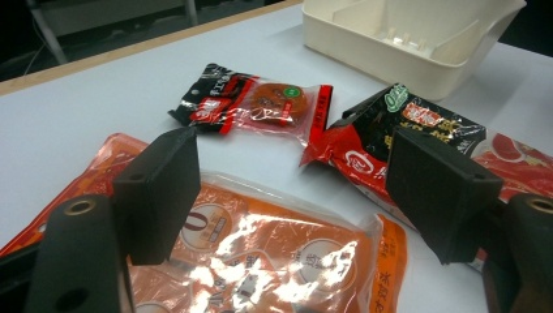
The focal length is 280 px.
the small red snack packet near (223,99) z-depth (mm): 304
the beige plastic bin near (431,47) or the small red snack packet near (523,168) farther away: beige plastic bin
